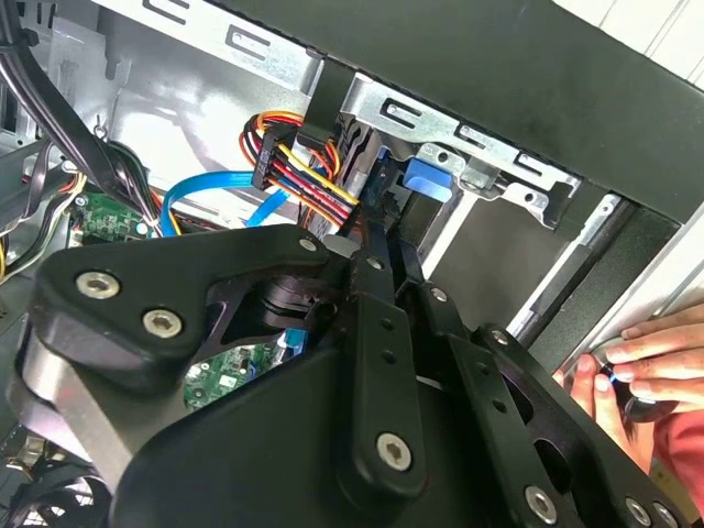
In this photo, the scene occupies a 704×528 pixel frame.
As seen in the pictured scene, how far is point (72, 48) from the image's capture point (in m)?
0.213

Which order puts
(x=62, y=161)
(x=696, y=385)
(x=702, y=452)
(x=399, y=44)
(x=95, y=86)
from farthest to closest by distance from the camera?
(x=702, y=452) → (x=696, y=385) → (x=62, y=161) → (x=95, y=86) → (x=399, y=44)

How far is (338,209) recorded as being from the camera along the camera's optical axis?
0.157 m

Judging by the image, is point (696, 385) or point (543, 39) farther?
point (696, 385)

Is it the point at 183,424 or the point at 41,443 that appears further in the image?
the point at 41,443

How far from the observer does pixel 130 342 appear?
6.4cm

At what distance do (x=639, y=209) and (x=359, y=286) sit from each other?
0.104 meters

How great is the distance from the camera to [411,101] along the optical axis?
12.8 centimetres

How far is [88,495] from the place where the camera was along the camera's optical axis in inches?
13.57

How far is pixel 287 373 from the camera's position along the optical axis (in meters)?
0.077

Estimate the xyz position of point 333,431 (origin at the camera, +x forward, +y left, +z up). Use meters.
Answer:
(0.069, 0.003, -0.027)

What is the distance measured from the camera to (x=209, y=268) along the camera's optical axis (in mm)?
86

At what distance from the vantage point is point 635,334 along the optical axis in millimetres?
389

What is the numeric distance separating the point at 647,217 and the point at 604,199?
15 millimetres

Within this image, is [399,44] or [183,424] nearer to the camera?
[183,424]

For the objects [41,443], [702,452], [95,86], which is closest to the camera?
[95,86]

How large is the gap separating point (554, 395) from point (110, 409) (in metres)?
0.093

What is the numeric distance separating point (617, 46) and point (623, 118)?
2.1cm

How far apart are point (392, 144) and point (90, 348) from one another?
117 mm

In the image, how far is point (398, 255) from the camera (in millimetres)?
144

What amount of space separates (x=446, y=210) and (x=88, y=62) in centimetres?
19.3

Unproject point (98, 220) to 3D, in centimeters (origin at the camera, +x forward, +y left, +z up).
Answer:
(30.4, 17.6, 2.9)

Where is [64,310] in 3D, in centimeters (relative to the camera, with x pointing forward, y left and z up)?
(6.3, 4.2, -0.7)
